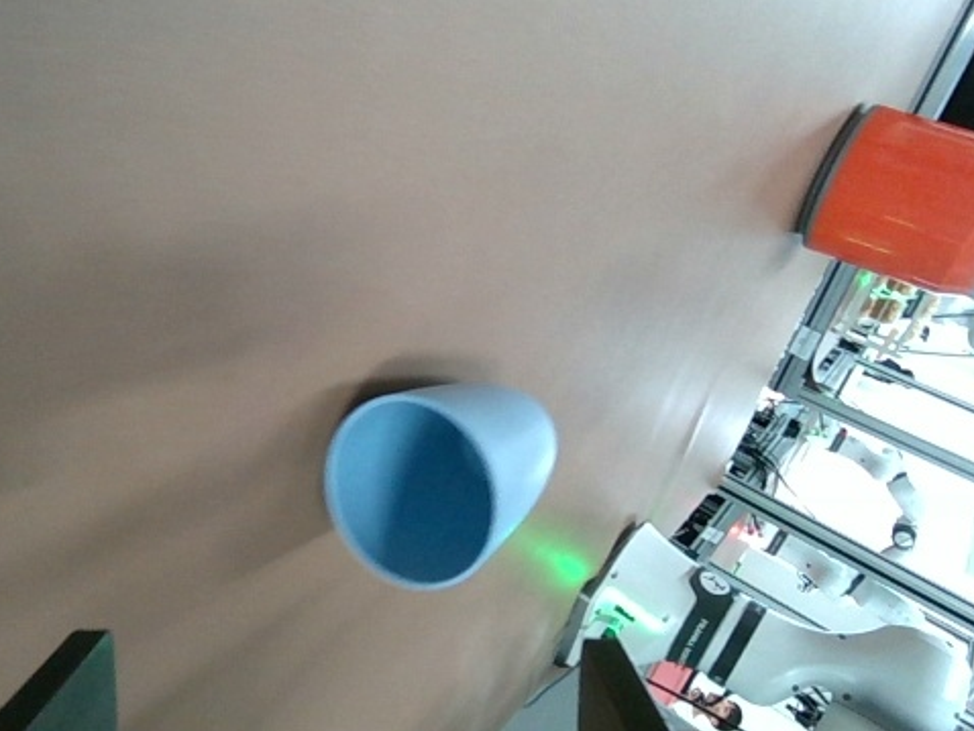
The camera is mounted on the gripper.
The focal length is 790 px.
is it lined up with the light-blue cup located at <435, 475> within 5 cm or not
Yep
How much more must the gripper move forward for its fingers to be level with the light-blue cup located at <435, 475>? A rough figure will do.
21 cm
